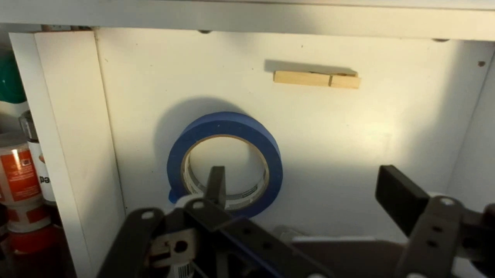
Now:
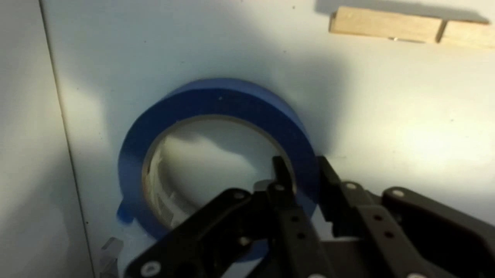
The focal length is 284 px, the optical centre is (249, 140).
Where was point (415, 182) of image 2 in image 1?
[334, 162]
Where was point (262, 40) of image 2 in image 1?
[237, 87]
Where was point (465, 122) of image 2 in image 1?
[354, 126]
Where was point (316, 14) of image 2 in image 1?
[265, 72]
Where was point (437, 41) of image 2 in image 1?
[329, 85]
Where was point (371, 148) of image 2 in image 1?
[306, 144]
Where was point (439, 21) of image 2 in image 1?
[328, 75]
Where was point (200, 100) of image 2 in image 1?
[205, 125]
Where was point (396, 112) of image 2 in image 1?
[317, 122]
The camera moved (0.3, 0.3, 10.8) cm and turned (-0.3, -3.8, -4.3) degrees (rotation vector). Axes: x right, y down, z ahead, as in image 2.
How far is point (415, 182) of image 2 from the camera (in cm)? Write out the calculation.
Match in image 1: (334, 162)
Lens distortion: small
Corrected for the turn = (334, 162) rotated by (0.3, 3.8, 4.3) degrees = (353, 168)
Disparity in x = 353 − 415 = -62 px
Pixels from centre = 353 − 249 = 104 px
Depth = (focal length × move right − pixels from centre × move ahead) / disparity = (284 × 0.3 − 104 × 10.8) / (-62) = (85.2 − 1123.2) / (-62) = -1038 / (-62) = 16.7 cm
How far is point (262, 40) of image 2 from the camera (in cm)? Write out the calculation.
Match in image 1: (237, 87)
Lens distortion: small
Corrected for the turn = (237, 87) rotated by (0.3, 3.8, 4.3) degrees = (260, 85)
Disparity in y = 85 − 40 = 45 px
Pixels from centre = 85 − 140 = -55 px
Depth = (focal length × move down − pixels from centre × move ahead) / disparity = (284 × 0.3 − (-55) × 10.8) / 45 = (85.2 − (-594)) / 45 = 679.2 / 45 = 15.1 cm
